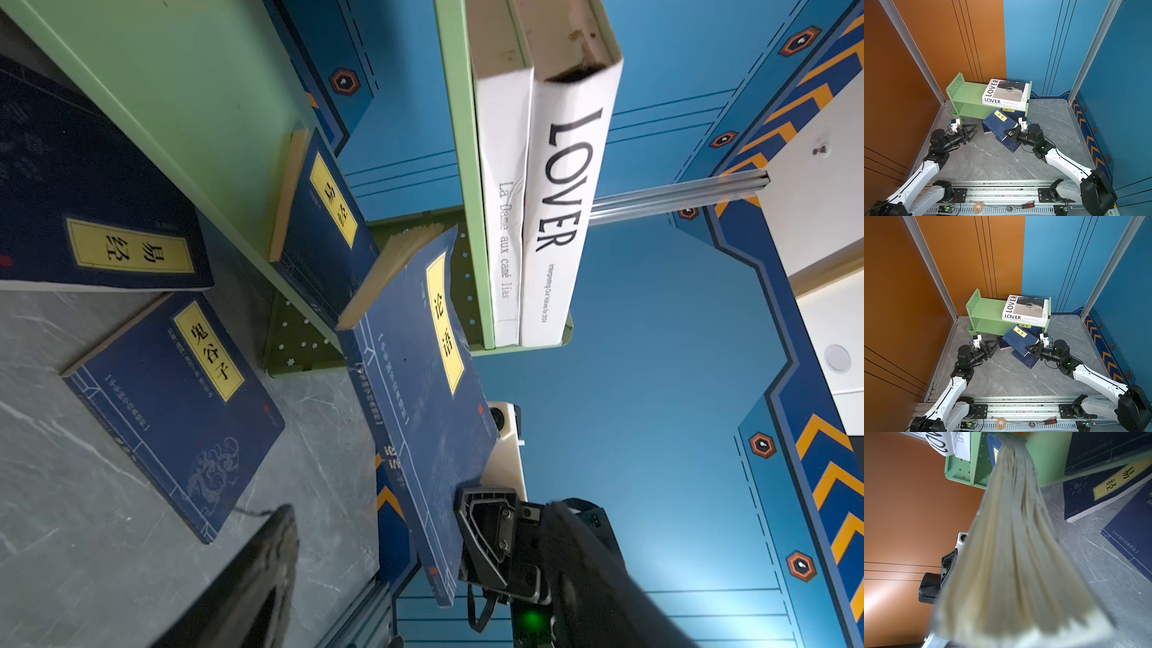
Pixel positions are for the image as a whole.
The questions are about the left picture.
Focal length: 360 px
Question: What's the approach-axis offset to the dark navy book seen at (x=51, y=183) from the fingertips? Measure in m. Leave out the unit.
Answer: 0.184

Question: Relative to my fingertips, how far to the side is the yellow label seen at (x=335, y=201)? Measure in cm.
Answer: left: 7.9

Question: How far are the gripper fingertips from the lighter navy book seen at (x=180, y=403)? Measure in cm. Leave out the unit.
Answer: 30.0

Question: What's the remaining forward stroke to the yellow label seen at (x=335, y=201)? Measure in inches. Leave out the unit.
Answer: 11.6

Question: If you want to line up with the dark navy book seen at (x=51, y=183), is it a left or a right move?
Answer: left

